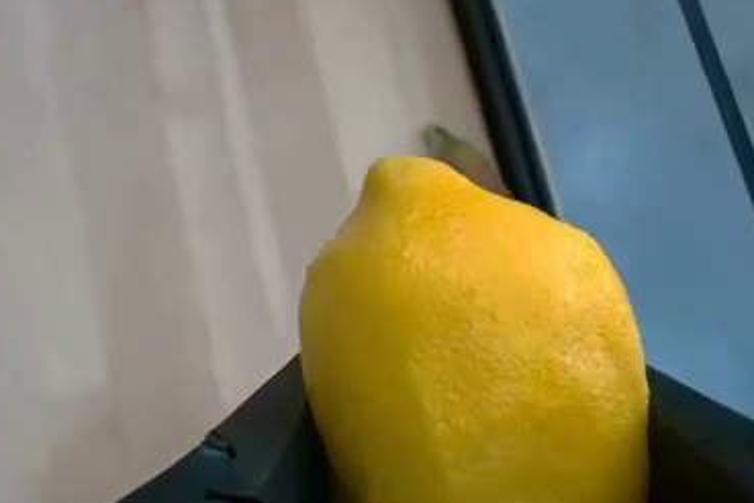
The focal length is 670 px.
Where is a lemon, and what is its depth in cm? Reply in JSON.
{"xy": [481, 393], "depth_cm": 7.7}
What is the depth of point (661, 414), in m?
0.082
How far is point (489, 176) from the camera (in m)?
0.384
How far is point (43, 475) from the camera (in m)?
0.298
